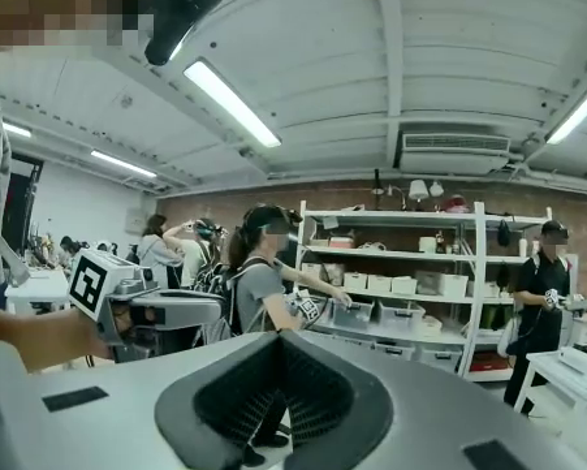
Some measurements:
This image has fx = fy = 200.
farther of the surface at (147, 313) and the surface at (421, 173) = surface at (421, 173)
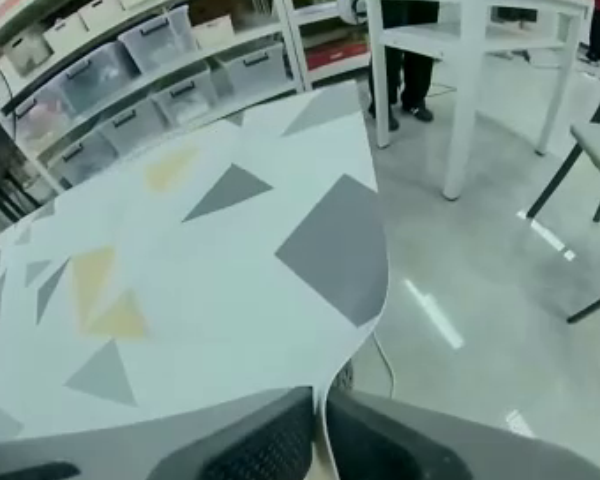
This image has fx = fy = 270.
farther of the surface at (166, 41) and the surface at (472, 34) = surface at (166, 41)
